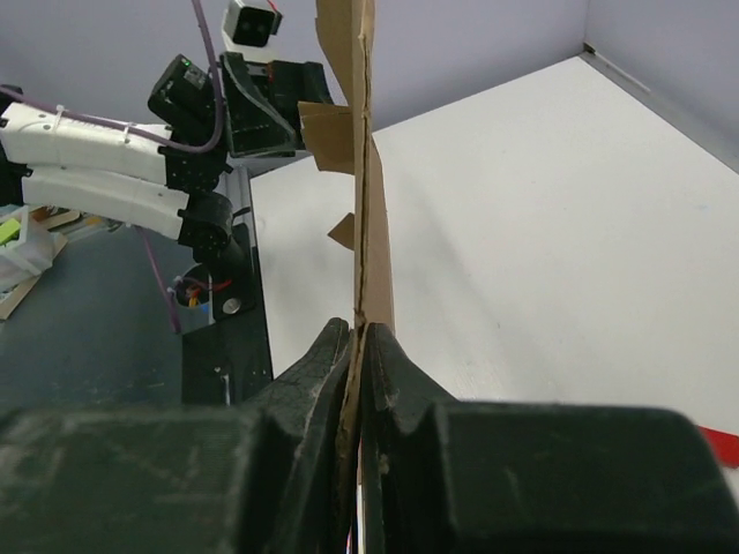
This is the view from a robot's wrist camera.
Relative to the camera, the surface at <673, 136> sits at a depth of 69.3 cm.
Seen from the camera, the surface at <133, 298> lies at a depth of 77.9 cm.
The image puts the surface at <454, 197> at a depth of 73.2 cm.
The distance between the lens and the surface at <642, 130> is 71.7 cm.
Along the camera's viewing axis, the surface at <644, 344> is 51.0 cm out.
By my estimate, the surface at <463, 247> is 66.5 cm from the camera.
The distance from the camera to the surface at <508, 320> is 57.4 cm.
